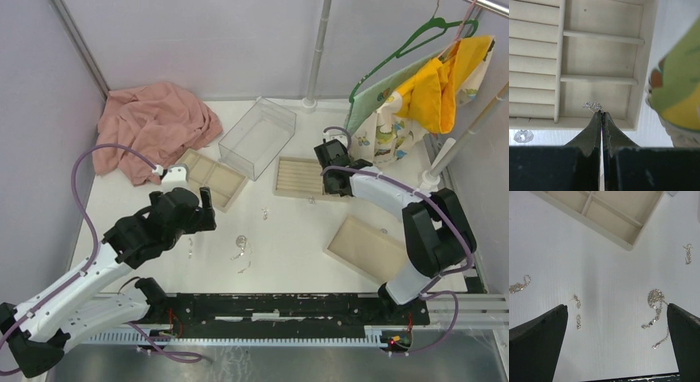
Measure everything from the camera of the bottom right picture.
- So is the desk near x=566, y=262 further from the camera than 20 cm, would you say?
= yes
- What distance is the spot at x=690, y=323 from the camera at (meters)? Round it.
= 0.10
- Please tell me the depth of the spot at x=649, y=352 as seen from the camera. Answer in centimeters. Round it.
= 32
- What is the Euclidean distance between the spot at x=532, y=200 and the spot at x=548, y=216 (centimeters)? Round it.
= 4
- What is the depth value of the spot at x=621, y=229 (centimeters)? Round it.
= 32
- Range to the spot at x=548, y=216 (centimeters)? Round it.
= 31
